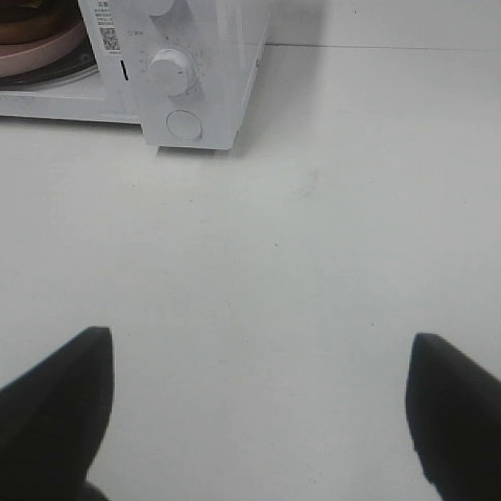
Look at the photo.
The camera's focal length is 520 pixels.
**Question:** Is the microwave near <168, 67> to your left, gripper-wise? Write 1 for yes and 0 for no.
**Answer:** 1

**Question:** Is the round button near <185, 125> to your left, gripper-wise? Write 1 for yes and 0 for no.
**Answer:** 1

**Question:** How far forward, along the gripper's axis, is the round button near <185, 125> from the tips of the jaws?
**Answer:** Ignoring sideways offset, the round button near <185, 125> is ahead of the fingertips along the approach axis by 41.7 cm.

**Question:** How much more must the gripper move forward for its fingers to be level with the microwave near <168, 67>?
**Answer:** Measured along the approach axis, the fingertips are short of the microwave near <168, 67> by 37.2 cm.

